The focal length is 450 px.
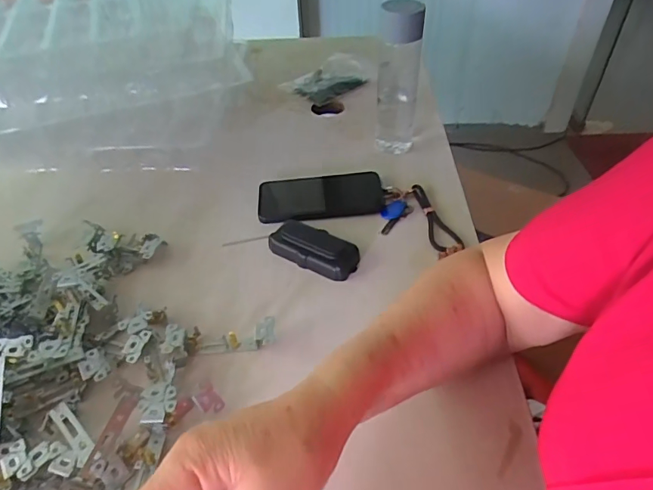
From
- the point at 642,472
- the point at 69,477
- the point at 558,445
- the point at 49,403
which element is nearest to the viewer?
the point at 642,472

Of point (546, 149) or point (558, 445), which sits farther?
point (546, 149)

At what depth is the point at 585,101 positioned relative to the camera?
196.4cm

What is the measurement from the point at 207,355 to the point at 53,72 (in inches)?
15.14

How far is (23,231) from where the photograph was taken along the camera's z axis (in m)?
0.558

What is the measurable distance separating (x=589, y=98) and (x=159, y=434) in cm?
217.9

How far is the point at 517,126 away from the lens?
7.337 ft

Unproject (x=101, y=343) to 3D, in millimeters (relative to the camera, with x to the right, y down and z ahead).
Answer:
(-225, 99, 450)

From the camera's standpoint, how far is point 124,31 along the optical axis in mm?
545

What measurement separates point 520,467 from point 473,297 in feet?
0.465

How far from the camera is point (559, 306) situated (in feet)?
1.076

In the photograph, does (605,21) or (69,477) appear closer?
(69,477)

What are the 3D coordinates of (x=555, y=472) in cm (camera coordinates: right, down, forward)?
(13.1, 13.1, 25.8)

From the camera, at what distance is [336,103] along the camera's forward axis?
846mm

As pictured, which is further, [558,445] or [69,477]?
[69,477]

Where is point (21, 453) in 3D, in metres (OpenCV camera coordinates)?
(-0.242, 0.166, 0.358)

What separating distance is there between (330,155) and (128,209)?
0.307 meters

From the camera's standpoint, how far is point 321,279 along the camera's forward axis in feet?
1.695

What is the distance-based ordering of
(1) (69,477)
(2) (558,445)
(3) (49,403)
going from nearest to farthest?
1. (2) (558,445)
2. (1) (69,477)
3. (3) (49,403)

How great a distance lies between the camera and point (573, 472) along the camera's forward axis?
244 mm

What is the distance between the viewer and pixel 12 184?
1.865 ft

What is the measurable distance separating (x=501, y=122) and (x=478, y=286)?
205.9 centimetres

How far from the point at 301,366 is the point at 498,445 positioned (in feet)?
0.587
